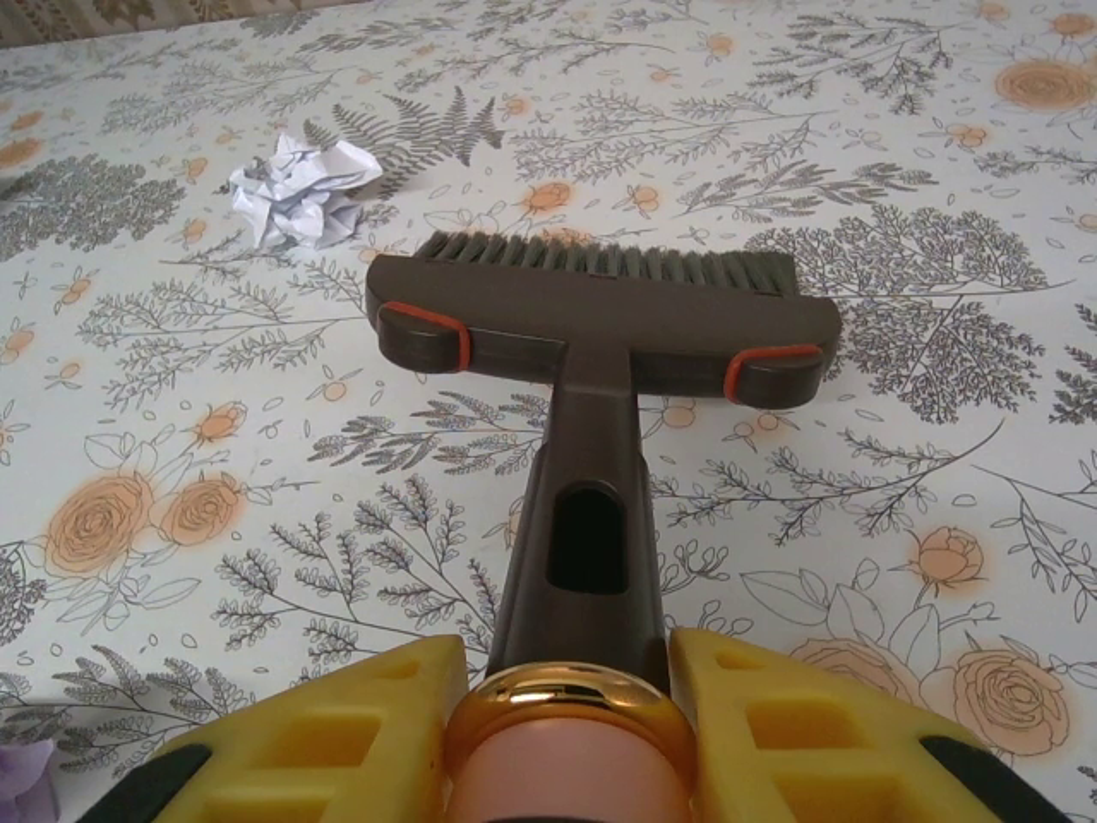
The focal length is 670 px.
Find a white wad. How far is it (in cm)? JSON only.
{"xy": [300, 186], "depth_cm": 29.7}
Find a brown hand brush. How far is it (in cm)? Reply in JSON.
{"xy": [602, 316], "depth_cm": 18.9}
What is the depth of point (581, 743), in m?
0.07
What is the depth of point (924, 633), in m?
0.18
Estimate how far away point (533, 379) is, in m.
0.18
